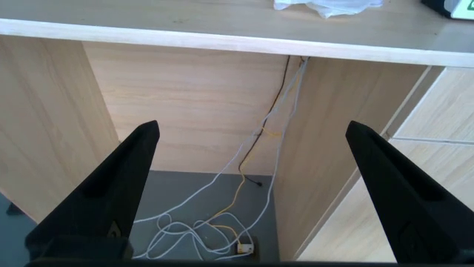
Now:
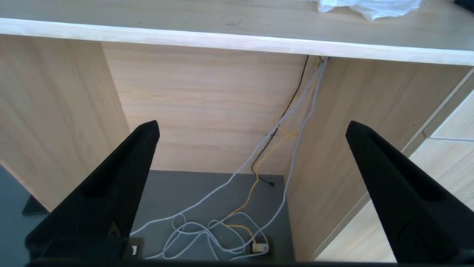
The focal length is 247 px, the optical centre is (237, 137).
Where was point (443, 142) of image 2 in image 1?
[406, 142]
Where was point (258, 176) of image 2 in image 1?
[244, 176]
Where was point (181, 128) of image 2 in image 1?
[167, 128]
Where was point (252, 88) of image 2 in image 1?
[235, 88]
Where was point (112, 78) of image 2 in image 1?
[95, 77]
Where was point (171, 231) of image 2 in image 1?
[156, 231]
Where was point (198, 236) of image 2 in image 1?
[182, 237]
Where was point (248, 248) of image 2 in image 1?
[233, 248]
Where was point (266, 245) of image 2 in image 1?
[251, 245]
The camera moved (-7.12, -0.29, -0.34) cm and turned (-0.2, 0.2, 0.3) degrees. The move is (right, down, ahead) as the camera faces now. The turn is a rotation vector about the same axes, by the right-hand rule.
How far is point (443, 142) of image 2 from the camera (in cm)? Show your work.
Match in image 1: (406, 142)
Lens distortion: small
Corrected for the turn = (406, 142) rotated by (0.2, -0.2, -0.3) degrees = (405, 140)
Parallax in x = 405 − 443 = -38 px
Pixels from centre = 405 − 237 = 168 px
Depth = (focal length × move right − pixels from centre × move ahead) ÷ parallax = (247 × (-7.12) − 168 × (-0.34)) ÷ (-38) = (-1758.64 − (-57.12)) ÷ (-38) = -1701.52 ÷ (-38) = 44.8 cm
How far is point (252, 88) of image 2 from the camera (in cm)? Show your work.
Match in image 1: (235, 88)
Lens distortion: small
Corrected for the turn = (235, 88) rotated by (0.2, -0.2, -0.3) degrees = (234, 87)
Parallax in x = 234 − 252 = -18 px
Pixels from centre = 234 − 237 = -3 px
Depth = (focal length × move right − pixels from centre × move ahead) ÷ parallax = (247 × (-7.12) − (-3) × (-0.34)) ÷ (-18) = (-1758.64 − 1.02) ÷ (-18) = -1759.66 ÷ (-18) = 97.8 cm
